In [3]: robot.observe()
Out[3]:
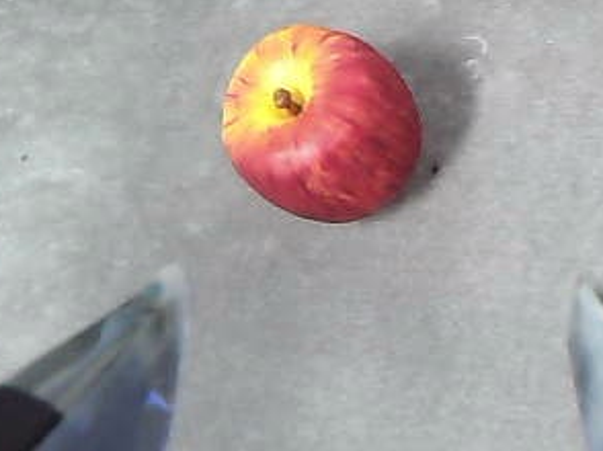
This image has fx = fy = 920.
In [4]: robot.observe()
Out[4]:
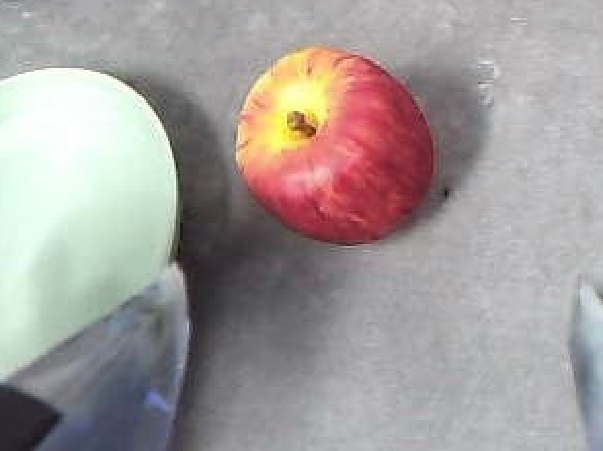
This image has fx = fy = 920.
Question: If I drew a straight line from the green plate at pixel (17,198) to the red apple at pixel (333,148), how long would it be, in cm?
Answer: 21.2 centimeters.

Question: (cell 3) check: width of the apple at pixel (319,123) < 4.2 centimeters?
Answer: Nope.

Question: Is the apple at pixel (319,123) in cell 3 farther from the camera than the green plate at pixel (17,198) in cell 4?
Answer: Nope.

